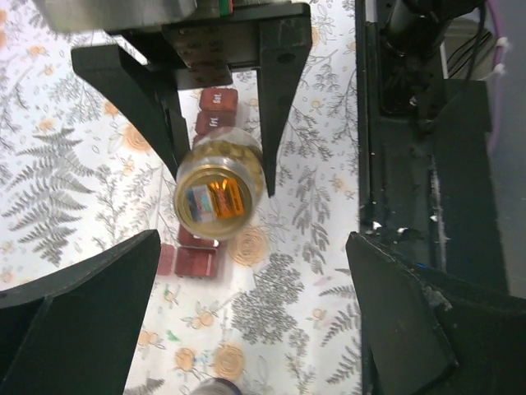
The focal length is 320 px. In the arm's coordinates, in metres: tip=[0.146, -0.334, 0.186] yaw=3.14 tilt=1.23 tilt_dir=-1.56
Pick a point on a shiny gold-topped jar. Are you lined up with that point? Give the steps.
Shiny gold-topped jar: pixel (219, 188)
Where the gripper would land if lowered straight down: (264, 280)
Gap right in the picture: about -0.015 m
Gap up in the picture: about 0.022 m
Picture right, in the arm's axes = (cos(yaw), sin(yaw)) = (cos(3.14), sin(3.14)) = (-1.000, 0.002)
Picture up, in the arm's axes = (-sin(yaw), cos(yaw)) = (-0.002, -1.000)
Move = gap right * picture right + gap up * picture up = -0.015 * (-1.000, 0.002) + 0.022 * (-0.002, -1.000) = (0.015, -0.022) m
Target = tip + move = (0.146, -0.334) + (0.015, -0.022) = (0.161, -0.356) m
Length of the move = sqrt(0.015^2 + (-0.022)^2) = 0.027 m
Lined up (within 0.02 m)? 0.027 >= 0.02, so no
